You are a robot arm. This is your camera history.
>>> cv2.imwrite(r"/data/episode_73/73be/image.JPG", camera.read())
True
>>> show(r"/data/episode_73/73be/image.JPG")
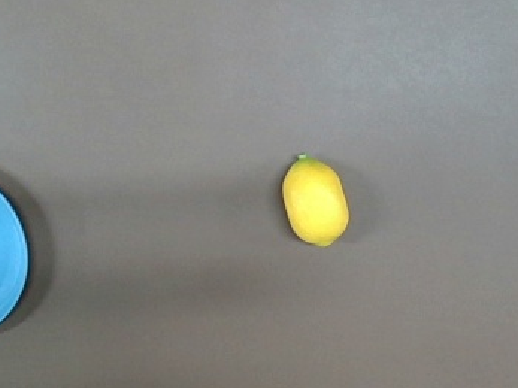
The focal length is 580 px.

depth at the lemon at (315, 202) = 21.4 inches
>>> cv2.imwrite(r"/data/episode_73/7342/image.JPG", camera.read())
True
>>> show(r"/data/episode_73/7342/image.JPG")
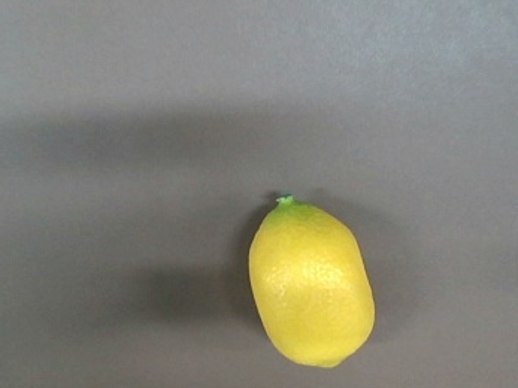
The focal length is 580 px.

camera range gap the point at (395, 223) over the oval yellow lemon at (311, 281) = 1.9 inches
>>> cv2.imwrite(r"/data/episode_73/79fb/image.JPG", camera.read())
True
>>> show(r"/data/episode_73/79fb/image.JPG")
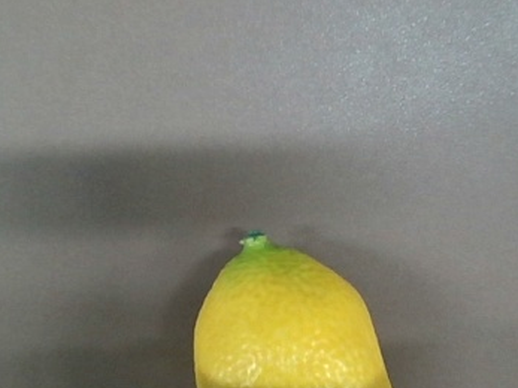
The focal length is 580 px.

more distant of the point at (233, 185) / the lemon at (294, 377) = The point at (233, 185)
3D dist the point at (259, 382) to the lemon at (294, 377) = 0.4 inches
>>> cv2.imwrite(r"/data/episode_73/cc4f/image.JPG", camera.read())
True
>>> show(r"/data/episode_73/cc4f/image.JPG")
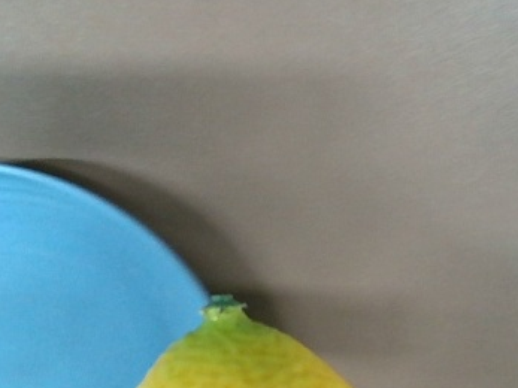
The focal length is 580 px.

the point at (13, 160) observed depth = 9.3 inches
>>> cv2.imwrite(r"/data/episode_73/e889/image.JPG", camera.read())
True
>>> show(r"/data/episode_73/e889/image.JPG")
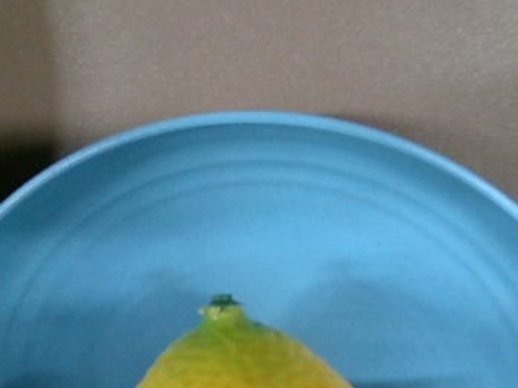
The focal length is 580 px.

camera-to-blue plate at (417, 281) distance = 6.0 inches
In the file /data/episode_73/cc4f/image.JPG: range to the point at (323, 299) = 9.2 inches
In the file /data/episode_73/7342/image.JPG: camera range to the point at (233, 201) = 12.8 inches
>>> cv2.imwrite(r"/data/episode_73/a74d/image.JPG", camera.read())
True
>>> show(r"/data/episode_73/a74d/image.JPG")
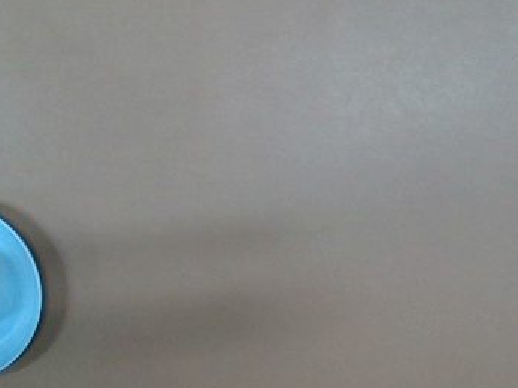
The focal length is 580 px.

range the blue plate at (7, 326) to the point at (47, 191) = 6.1 inches
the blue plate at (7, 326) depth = 25.5 inches
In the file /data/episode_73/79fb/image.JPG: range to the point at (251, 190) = 8.2 inches
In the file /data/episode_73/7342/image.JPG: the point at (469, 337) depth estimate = 13.1 inches
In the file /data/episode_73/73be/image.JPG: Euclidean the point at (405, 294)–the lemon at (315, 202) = 6.2 inches
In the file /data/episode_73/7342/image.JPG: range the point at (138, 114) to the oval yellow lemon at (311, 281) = 5.2 inches
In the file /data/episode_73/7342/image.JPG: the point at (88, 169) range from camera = 13.0 inches
